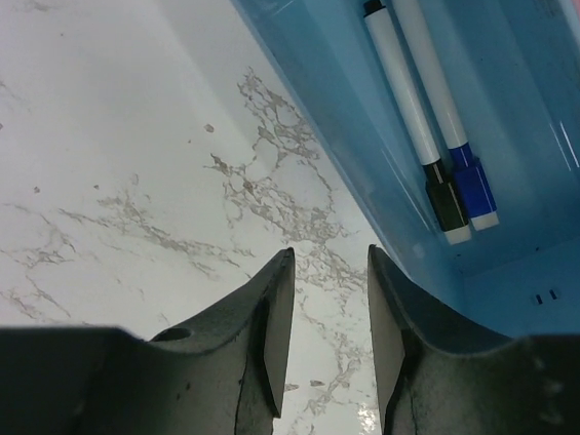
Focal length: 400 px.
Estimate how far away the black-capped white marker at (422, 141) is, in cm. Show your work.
True span ≈ 11.5 cm
Endpoints: (368, 1), (461, 241)
Apparent span = √((461 - 368)² + (241 - 1)²) = 257 px
Distance = focal length × true span / apparent span = 400 × 11.5 / 257 = 17.9 cm
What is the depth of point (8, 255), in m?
0.254
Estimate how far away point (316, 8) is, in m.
0.170
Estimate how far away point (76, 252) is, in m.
0.245
